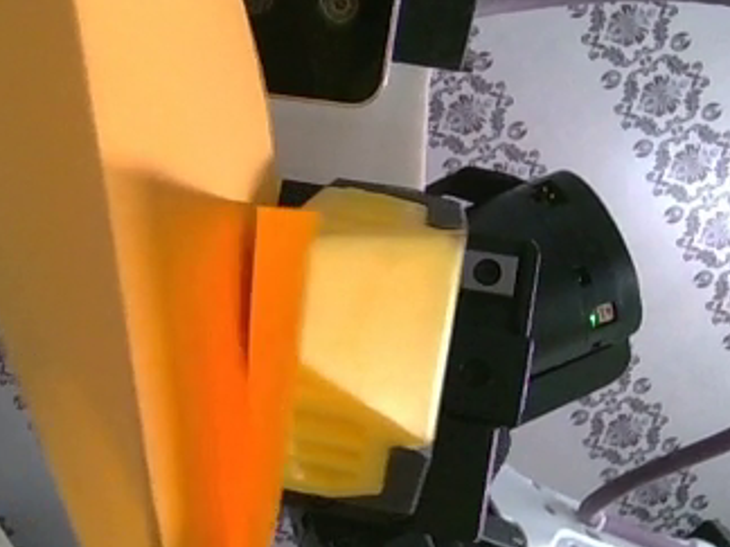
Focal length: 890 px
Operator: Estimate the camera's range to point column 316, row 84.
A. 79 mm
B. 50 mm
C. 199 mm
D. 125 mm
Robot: C
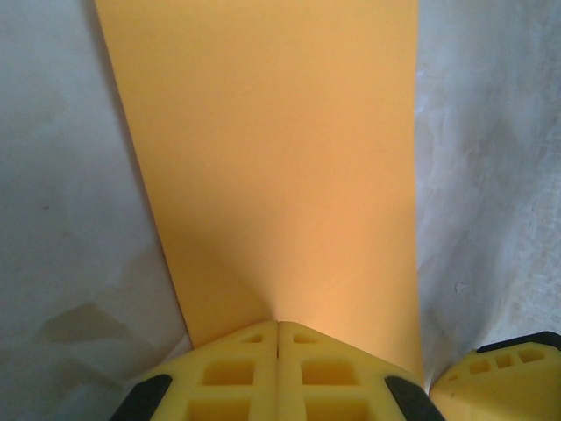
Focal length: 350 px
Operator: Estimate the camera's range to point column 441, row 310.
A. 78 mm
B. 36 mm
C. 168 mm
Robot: C
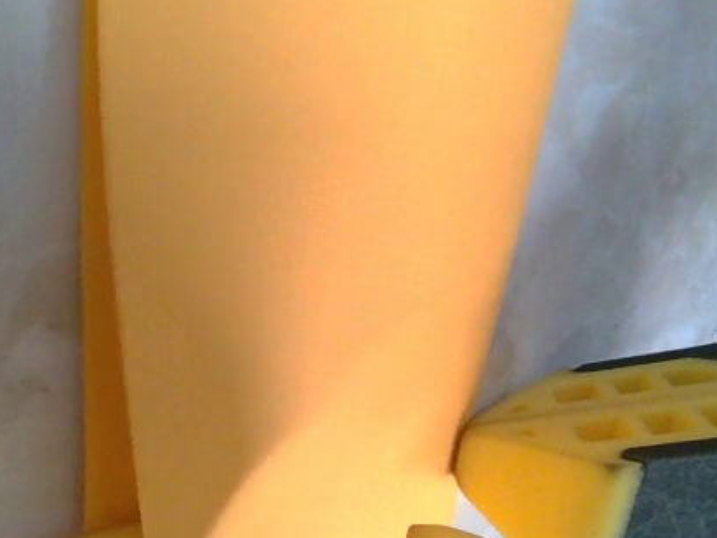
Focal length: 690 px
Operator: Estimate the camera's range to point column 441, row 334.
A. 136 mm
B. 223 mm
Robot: A
